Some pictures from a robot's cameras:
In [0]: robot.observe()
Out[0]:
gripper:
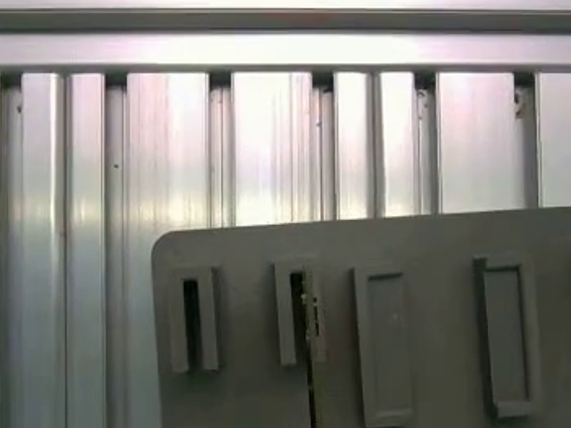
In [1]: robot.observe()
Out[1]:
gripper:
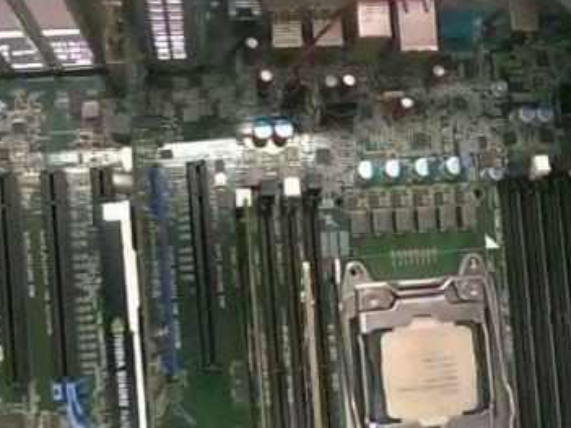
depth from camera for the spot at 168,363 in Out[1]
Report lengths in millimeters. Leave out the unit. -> 271
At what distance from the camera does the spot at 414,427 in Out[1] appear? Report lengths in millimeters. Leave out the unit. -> 277
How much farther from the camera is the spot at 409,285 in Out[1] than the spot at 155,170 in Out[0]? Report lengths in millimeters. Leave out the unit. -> 39
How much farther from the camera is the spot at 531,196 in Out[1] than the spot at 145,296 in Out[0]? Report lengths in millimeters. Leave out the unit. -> 60
